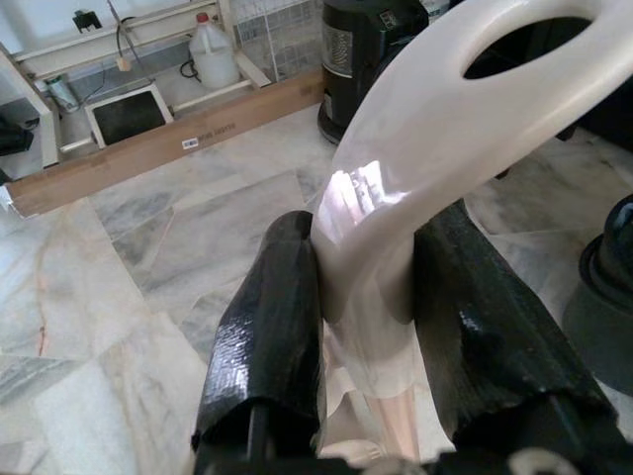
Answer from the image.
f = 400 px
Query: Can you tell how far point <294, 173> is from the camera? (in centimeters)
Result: 116.9 cm from the camera.
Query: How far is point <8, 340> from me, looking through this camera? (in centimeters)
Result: Close to 92.8 cm.
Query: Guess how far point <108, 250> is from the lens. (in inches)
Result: Its depth is about 42.0 in.
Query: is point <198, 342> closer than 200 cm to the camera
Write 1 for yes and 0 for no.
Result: 1
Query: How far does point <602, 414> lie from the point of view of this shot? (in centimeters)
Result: The camera is 7.9 cm from point <602, 414>.
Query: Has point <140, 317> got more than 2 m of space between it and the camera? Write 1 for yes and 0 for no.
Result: 0
